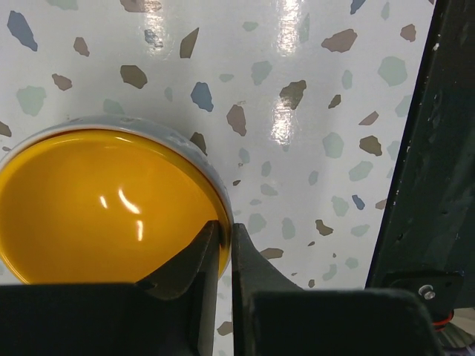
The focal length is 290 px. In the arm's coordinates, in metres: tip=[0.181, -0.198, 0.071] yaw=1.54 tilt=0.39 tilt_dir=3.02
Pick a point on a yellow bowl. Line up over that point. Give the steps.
Yellow bowl: pixel (104, 208)
Spot straight below the gripper: (225, 176)
Error right in the picture ≈ -0.067 m
Error up in the picture ≈ 0.003 m
Picture right, in the arm's axes = (cos(yaw), sin(yaw)) = (cos(1.54), sin(1.54)) = (0.031, 1.000)
Picture up, in the arm's axes = (-sin(yaw), cos(yaw)) = (-1.000, 0.031)
Move = error right · picture right + error up · picture up = -0.067 · (0.031, 1.000) + 0.003 · (-1.000, 0.031) = (-0.005, -0.067) m
Goal = tip + move = (0.181, -0.198) + (-0.005, -0.067) = (0.176, -0.265) m
Distance to move = √((-0.005)² + (-0.067)²) = 0.067 m
Lined up already (within 0.02 m)? 0.067 ≥ 0.02, so no
